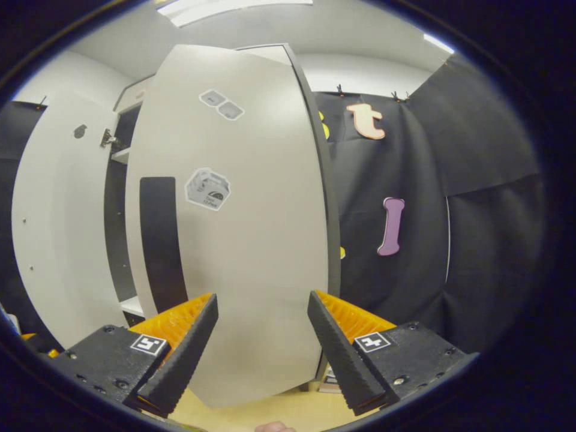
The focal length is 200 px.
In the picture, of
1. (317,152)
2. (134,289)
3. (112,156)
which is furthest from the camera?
(134,289)

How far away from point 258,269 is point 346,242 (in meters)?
0.569

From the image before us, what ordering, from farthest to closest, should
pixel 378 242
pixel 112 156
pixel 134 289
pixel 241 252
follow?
pixel 378 242, pixel 134 289, pixel 112 156, pixel 241 252

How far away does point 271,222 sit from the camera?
0.251 meters

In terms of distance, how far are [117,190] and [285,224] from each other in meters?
0.445

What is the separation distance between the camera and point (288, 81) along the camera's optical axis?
27.0cm

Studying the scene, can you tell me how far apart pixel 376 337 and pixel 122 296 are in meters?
0.542

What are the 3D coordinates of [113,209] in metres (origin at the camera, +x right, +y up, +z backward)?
(-0.424, 0.022, -0.327)

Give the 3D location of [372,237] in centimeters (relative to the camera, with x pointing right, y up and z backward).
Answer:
(35.9, -9.7, -74.8)

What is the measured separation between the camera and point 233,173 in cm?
24.0

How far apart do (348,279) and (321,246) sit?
23.04 inches

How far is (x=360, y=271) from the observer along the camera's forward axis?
2.458 feet

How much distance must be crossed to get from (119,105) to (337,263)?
70.4cm

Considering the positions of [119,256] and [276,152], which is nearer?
[276,152]

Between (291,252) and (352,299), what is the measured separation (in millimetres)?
688

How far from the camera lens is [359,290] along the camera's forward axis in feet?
2.484

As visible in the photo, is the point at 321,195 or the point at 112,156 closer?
the point at 321,195

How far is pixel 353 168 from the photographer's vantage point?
30.14 inches

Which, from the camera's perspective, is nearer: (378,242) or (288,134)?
(288,134)

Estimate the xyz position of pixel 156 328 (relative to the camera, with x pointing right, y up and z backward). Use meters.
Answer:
(-0.075, -0.077, -0.075)

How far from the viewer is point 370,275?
754mm

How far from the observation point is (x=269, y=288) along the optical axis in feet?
0.807

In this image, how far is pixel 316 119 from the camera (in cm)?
27.5
